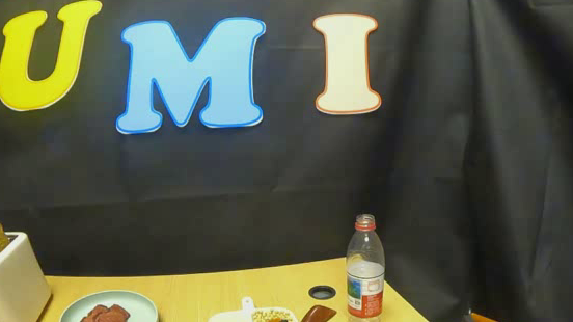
> Less than 22 cm from the camera: is that where the plastic bottle at [363, 275] is? (yes/no)
No.
> Where along the depth axis is the spot at pixel [228, 83], counting from the camera? Measure in cm.
77.8
> Depth of the spot at pixel [322, 127] from the viewer? Measure in cm.
81.5
> What is the distance between the camera and the spot at pixel [391, 96]? Measure in cm.
83.1
> If you stretched a string from the plastic bottle at [363, 275] straight to the spot at pixel [322, 127], how long would it be? Measure in cm.
45.6
> Distance of the spot at pixel [228, 83] relative to the spot at pixel [223, 154]? Measure in cm.
19.0
> Estimate the distance from the camera to the spot at pixel [223, 154]. Measure in cm.
78.6
